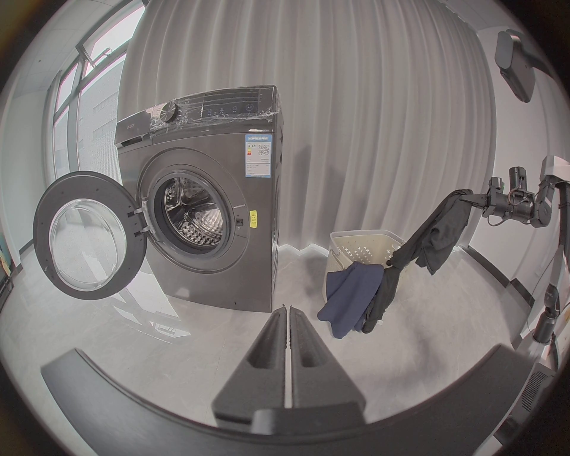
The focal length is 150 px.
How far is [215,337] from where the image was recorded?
0.51 m

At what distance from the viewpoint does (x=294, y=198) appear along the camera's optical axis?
38.69 inches

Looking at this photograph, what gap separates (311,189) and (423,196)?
0.89 metres

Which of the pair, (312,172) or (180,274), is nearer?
(180,274)

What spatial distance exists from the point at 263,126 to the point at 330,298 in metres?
0.58

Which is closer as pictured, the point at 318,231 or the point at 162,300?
the point at 162,300

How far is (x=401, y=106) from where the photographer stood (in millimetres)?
648

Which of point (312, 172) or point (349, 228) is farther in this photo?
point (349, 228)

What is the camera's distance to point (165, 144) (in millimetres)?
340

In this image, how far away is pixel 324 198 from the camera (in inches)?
39.50

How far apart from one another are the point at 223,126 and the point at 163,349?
0.82 metres

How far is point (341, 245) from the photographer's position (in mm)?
689

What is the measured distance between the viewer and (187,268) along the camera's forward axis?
0.55 meters

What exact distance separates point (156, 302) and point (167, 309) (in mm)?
93

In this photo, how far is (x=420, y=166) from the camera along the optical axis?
791 millimetres

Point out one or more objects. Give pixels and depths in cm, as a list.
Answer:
- washer [207,208]: 74.1 cm

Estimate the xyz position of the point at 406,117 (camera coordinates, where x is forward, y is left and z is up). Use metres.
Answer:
(0.667, -0.756, 0.681)

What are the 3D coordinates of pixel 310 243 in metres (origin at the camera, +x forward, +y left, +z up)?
(1.167, -0.195, -0.121)
